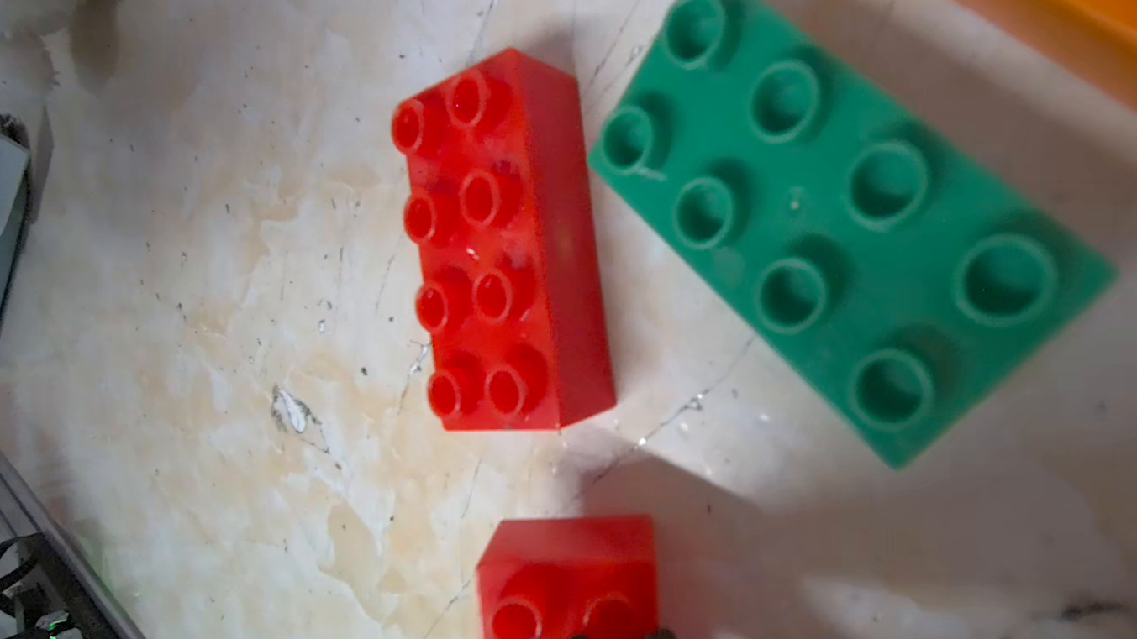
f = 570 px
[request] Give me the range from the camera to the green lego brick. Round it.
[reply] About 3 in.
